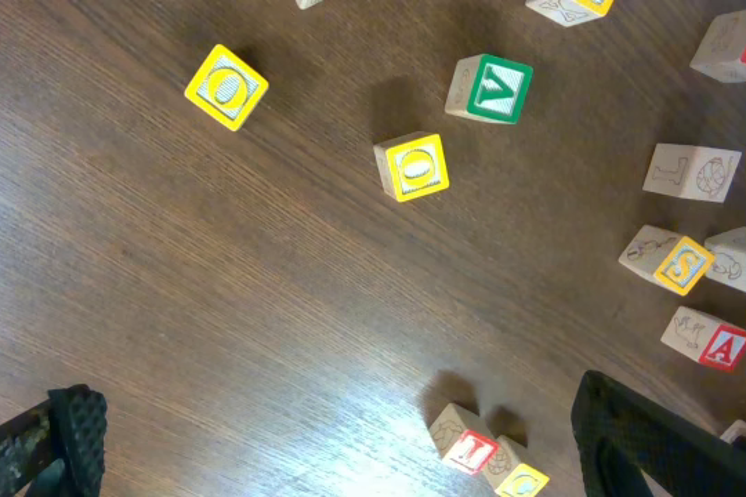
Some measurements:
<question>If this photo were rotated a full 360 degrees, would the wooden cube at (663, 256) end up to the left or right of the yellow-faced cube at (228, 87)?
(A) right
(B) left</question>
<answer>(A) right</answer>
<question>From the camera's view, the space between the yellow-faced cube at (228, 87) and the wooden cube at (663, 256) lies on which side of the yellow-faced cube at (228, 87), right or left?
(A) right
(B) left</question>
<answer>(A) right</answer>
